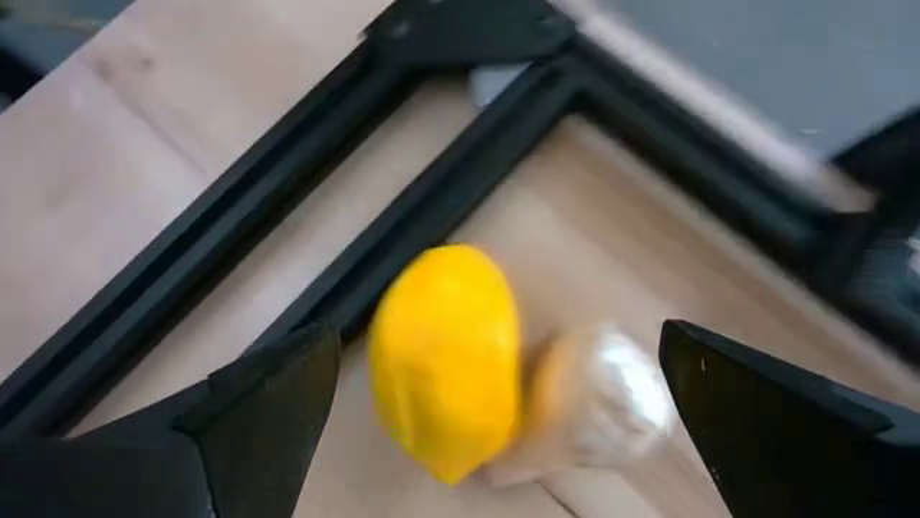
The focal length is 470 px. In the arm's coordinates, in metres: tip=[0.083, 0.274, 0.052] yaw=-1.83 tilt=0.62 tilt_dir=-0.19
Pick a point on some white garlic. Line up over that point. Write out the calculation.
White garlic: pixel (611, 396)
Where the gripper would land: (502, 352)
Gap right in the image ≈ 0.031 m
Gap up in the image ≈ -0.011 m
Image right, in the arm's axes = (cos(yaw), sin(yaw)) = (cos(-1.83), sin(-1.83)) = (-0.256, -0.967)
Image up, in the arm's axes = (-sin(yaw), cos(yaw)) = (0.967, -0.256)
Move = gap right × image right + gap up × image up = 0.031 × (-0.256, -0.967) + (-0.011) × (0.967, -0.256) = (-0.019, -0.027) m
Target = tip + move = (0.083, 0.274) + (-0.019, -0.027) = (0.064, 0.247) m
Length of the move = √((-0.019)² + (-0.027)²) = 0.033 m
Already lined up (within 0.02 m)? 0.033 ≥ 0.02, so no
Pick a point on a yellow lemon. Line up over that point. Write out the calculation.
Yellow lemon: pixel (447, 359)
Where the gripper would land: (502, 352)
Gap right in the image ≈ -0.015 m
Gap up in the image ≈ -0.002 m
Image right, in the arm's axes = (cos(yaw), sin(yaw)) = (cos(-1.83), sin(-1.83)) = (-0.256, -0.967)
Image up, in the arm's axes = (-sin(yaw), cos(yaw)) = (0.967, -0.256)
Move = gap right × image right + gap up × image up = -0.015 × (-0.256, -0.967) + (-0.002) × (0.967, -0.256) = (0.002, 0.015) m
Target = tip + move = (0.083, 0.274) + (0.002, 0.015) = (0.085, 0.289) m
Length of the move = √(0.002² + 0.015²) = 0.015 m
Already lined up (within 0.02 m)? 0.015 < 0.02, so yes
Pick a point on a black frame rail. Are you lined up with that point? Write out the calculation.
Black frame rail: pixel (450, 182)
Where the gripper would land: (502, 352)
Gap right in the image ≈ -0.017 m
Gap up in the image ≈ 0.062 m
Image right, in the arm's axes = (cos(yaw), sin(yaw)) = (cos(-1.83), sin(-1.83)) = (-0.256, -0.967)
Image up, in the arm's axes = (-sin(yaw), cos(yaw)) = (0.967, -0.256)
Move = gap right × image right + gap up × image up = -0.017 × (-0.256, -0.967) + 0.062 × (0.967, -0.256) = (0.064, 0.001) m
Target = tip + move = (0.083, 0.274) + (0.064, 0.001) = (0.147, 0.275) m
Length of the move = √(0.064² + 0.001²) = 0.064 m
Lined up (within 0.02 m)? 0.064 ≥ 0.02, so no
